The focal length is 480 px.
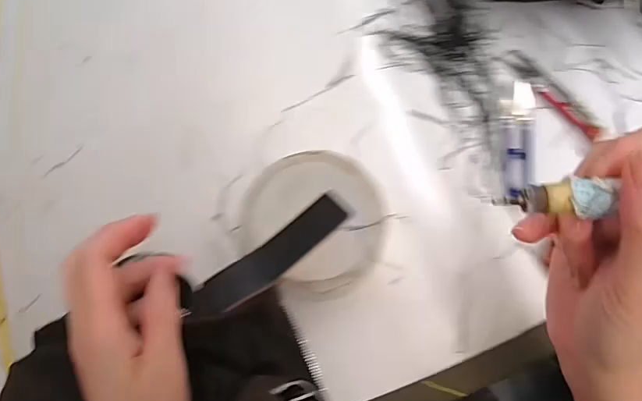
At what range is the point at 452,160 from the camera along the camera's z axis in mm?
341

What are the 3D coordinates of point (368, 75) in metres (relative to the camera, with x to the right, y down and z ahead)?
(0.036, -0.098, 0.365)

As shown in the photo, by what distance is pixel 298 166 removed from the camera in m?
0.30

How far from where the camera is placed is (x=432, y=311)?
31.0 cm

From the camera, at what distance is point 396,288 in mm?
316

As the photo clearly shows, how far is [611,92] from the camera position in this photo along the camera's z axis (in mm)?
343

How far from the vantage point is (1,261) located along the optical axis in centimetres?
35.1

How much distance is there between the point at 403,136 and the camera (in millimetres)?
349

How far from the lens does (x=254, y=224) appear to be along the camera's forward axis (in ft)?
0.98

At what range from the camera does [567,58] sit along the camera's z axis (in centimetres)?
35.5
